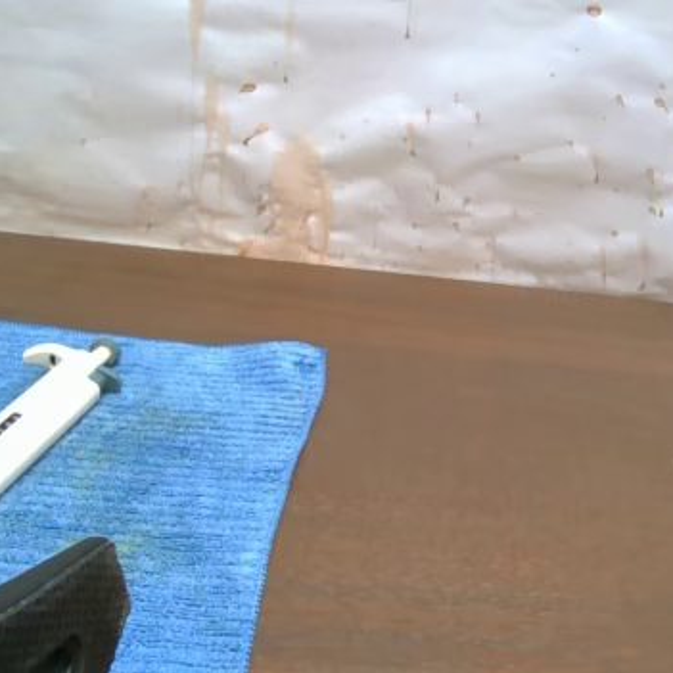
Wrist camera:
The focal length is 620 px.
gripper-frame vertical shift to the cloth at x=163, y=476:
0.141 m down
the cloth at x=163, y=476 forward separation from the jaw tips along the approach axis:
0.192 m
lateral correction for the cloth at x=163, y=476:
0.147 m left
